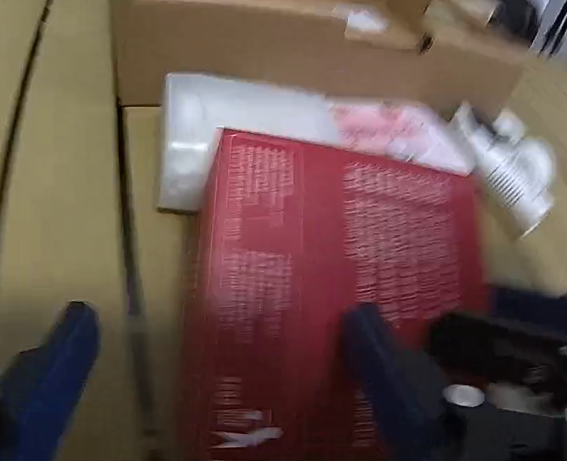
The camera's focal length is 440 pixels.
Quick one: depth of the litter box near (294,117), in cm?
Litter box not visible
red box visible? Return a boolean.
True
